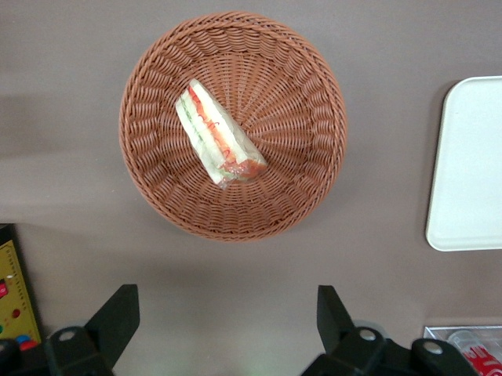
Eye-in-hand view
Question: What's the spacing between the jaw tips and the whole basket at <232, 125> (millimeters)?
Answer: approx 222 mm

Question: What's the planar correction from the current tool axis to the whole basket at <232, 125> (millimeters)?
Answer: Move the gripper 10 mm left and 96 mm up.

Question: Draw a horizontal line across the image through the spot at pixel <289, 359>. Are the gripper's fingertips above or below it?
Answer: In the image, the gripper's fingertips are above the spot at pixel <289, 359>.

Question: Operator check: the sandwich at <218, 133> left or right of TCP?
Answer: From what I can see, left.

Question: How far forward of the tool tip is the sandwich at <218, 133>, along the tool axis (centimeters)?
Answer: It's 19.5 cm.

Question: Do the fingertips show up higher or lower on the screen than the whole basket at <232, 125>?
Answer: The fingertips are lower in the image.

